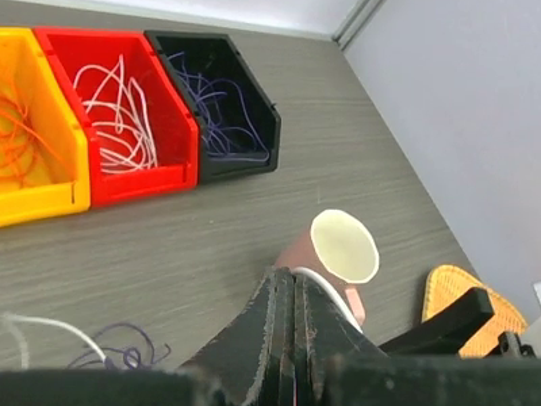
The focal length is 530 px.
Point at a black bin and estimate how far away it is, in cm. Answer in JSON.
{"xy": [236, 115], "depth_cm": 67.0}
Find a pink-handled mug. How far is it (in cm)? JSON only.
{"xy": [334, 252], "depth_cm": 56.6}
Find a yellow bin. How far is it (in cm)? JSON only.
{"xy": [54, 190], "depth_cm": 46.6}
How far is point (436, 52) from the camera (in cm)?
88.3
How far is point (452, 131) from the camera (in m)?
0.879
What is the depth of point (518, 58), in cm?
78.4
